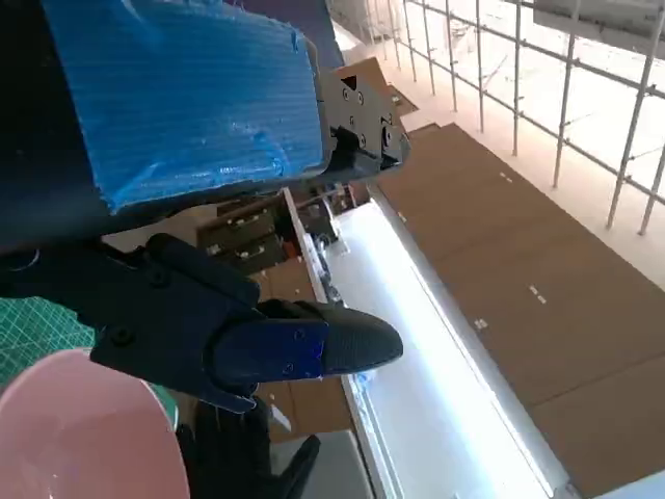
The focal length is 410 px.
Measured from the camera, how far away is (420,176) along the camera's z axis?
325.9cm

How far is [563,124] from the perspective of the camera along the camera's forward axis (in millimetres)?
3315

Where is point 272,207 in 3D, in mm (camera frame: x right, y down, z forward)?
(-541, -413, 3782)

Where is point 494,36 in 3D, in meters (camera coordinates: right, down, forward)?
(1.540, -2.033, 3.817)

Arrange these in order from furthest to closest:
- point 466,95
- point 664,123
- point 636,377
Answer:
point 466,95 → point 664,123 → point 636,377

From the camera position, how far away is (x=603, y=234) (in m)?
2.79

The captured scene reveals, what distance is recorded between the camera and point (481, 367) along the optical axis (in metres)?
2.10

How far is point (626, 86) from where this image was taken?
2789mm

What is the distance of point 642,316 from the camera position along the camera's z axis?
190.2cm

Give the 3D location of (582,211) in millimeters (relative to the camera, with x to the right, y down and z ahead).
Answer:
(1852, -299, 2981)

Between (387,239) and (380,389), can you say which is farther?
(387,239)

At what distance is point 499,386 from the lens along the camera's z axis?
1.99 m

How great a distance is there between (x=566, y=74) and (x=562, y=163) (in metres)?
0.70

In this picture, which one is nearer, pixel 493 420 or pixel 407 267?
pixel 493 420

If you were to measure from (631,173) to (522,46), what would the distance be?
4.679 ft

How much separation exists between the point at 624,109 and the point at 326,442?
3002 millimetres

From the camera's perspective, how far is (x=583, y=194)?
3087mm

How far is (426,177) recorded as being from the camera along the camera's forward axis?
3.22 meters

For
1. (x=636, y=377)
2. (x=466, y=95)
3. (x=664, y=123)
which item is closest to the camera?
(x=636, y=377)

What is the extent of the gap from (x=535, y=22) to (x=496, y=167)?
1.23 meters

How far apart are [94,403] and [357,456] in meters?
1.43

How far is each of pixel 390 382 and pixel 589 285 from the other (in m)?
1.19

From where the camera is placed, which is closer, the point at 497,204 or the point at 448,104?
the point at 497,204
